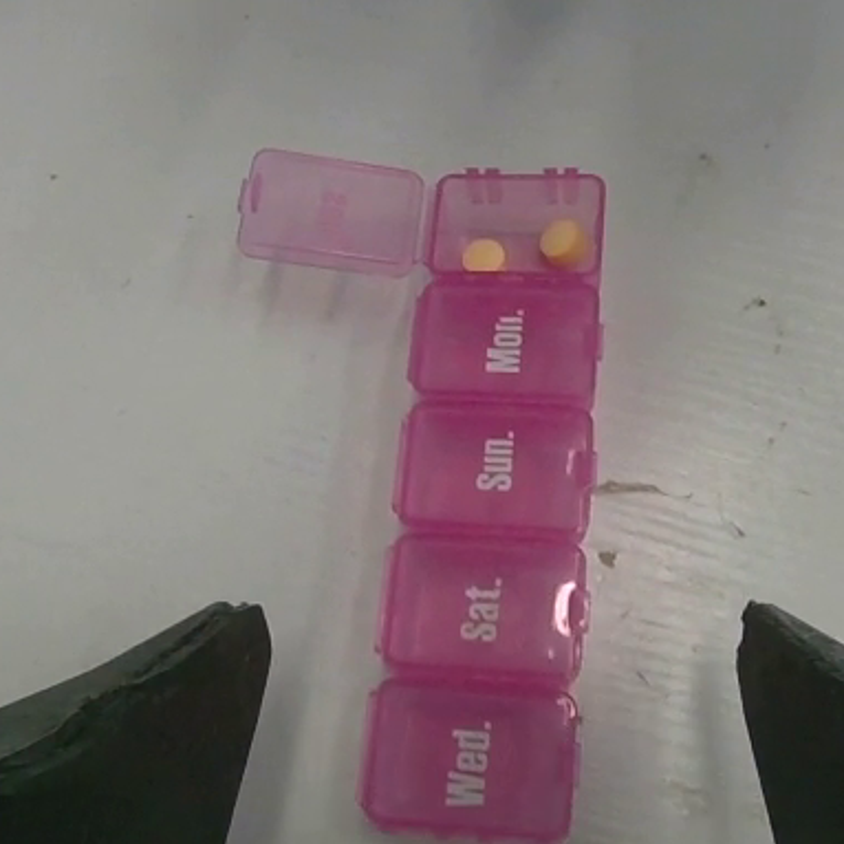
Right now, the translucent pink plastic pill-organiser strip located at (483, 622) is 1.6 cm from the gripper tips.
